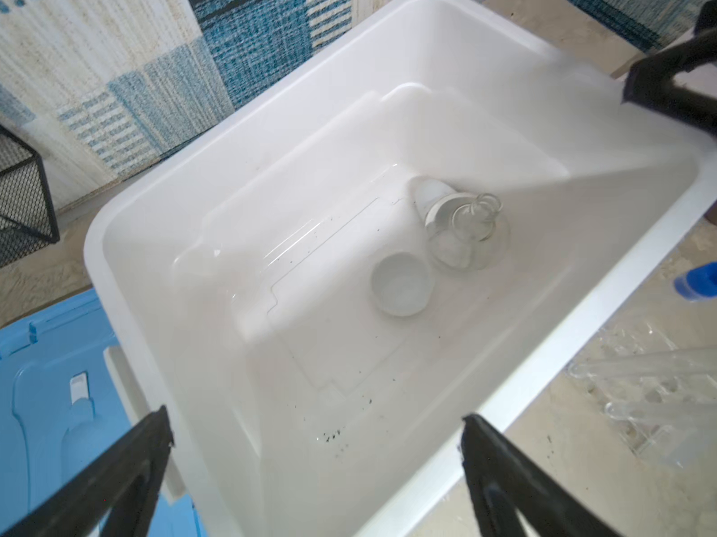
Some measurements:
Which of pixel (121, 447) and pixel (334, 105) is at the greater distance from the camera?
pixel (334, 105)

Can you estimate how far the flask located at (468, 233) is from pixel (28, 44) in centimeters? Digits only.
46.9

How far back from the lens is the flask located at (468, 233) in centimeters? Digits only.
30.0

